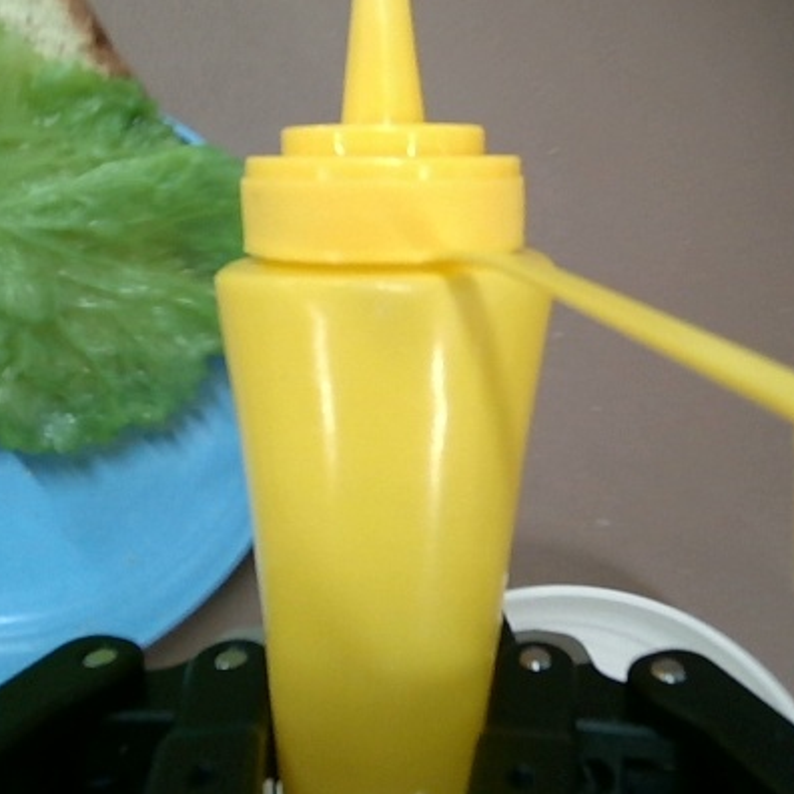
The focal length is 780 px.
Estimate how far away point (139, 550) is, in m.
0.255
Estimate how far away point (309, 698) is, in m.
0.104
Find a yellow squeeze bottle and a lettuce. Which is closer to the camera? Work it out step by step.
Yellow squeeze bottle: pixel (383, 357), depth ≈ 9.1 cm
Lettuce: pixel (55, 235), depth ≈ 23.0 cm
Depths: 9.1 < 23.0
Closer to the camera: yellow squeeze bottle
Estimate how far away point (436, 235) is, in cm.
9.1
